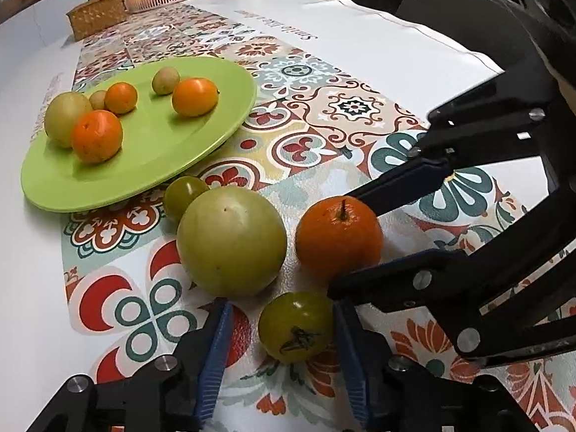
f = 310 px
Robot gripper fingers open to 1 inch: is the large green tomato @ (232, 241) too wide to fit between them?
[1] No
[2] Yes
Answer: [2] Yes
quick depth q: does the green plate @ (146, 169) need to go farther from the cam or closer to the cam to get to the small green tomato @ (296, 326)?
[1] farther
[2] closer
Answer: [2] closer
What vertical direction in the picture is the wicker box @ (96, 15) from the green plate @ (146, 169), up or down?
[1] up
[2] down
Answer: [1] up
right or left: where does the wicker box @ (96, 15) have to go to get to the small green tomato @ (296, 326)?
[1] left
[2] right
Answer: [2] right
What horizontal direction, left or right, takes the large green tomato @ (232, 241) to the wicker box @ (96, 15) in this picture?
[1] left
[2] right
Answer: [1] left
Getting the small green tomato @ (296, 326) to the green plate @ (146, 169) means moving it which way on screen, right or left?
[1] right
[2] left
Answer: [2] left
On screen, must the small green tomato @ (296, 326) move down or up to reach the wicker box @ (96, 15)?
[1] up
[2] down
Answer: [1] up
